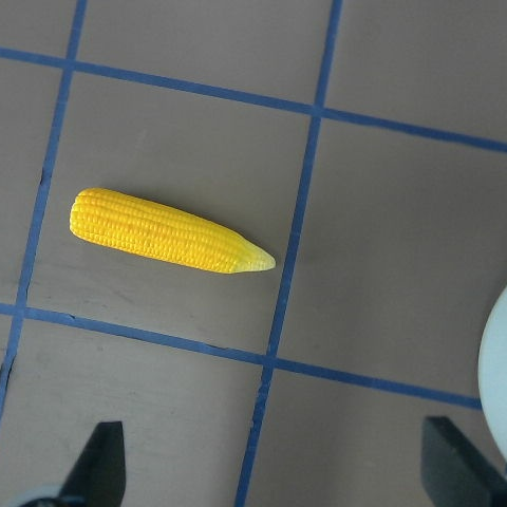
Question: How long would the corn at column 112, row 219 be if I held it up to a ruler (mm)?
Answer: 180 mm

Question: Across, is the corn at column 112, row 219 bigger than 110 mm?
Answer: no

